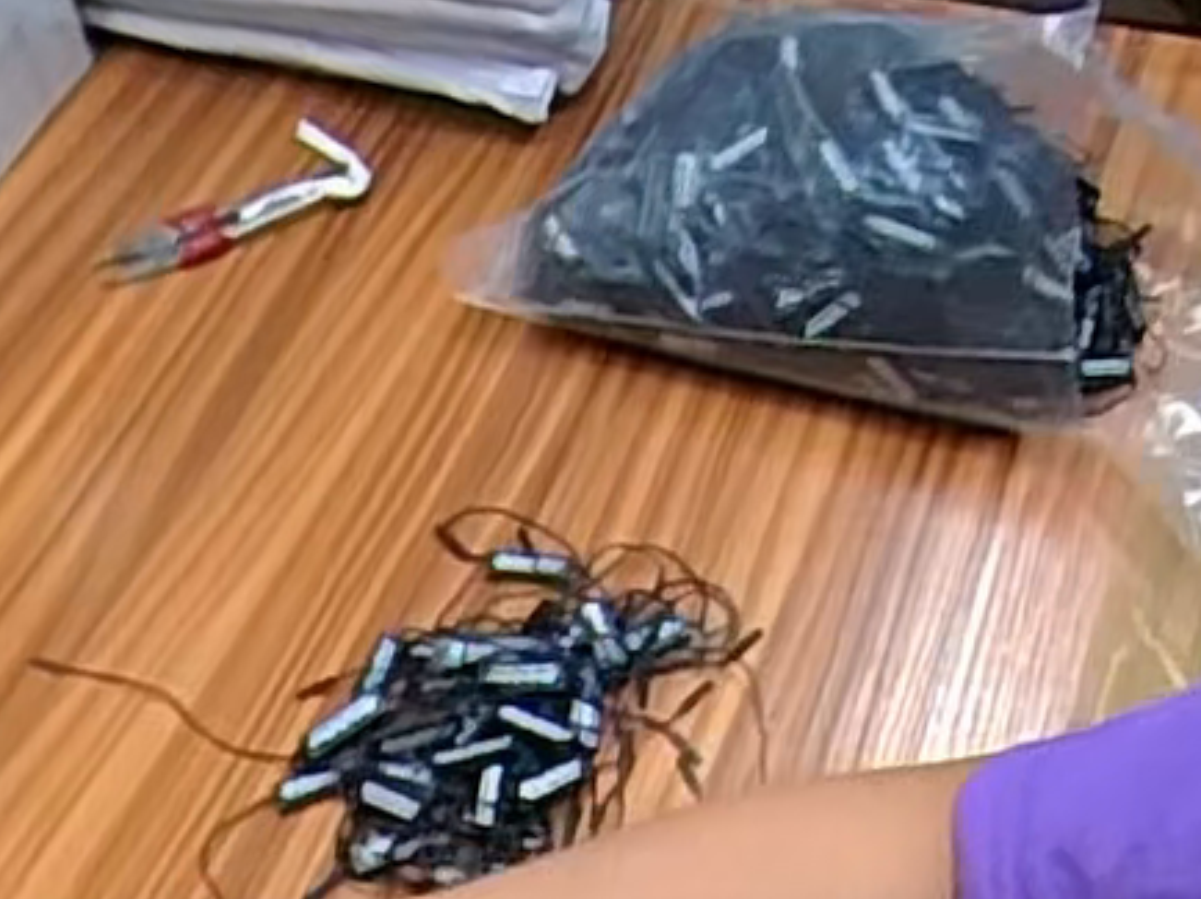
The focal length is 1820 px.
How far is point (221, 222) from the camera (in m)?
0.717
